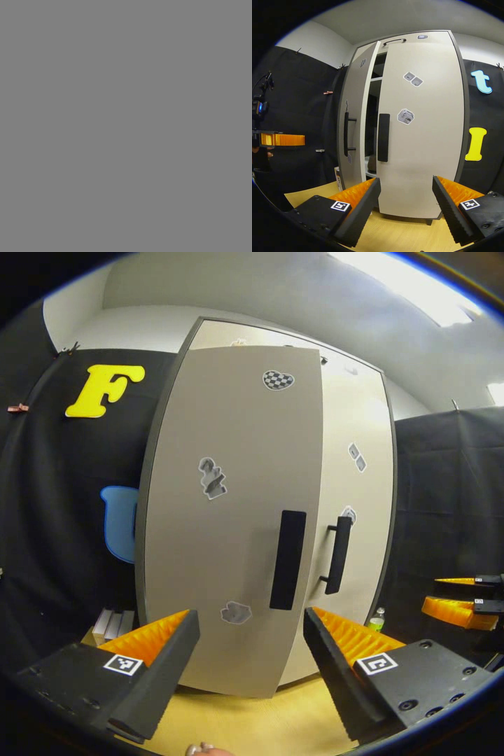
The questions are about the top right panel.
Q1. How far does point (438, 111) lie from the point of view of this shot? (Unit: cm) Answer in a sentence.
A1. Point (438, 111) lies at roughly 30 centimeters from the camera.

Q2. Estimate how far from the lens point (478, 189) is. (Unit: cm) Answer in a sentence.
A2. The distance between the lens and point (478, 189) is 59 centimeters.

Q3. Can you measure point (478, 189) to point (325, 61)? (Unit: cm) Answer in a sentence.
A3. As the crow flies, point (478, 189) to point (325, 61) is 275 centimeters.

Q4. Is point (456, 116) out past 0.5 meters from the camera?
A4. no

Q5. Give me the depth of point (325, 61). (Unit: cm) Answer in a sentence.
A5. The estimated depth of point (325, 61) from the camera is 134 centimeters.

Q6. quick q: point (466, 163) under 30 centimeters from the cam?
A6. no

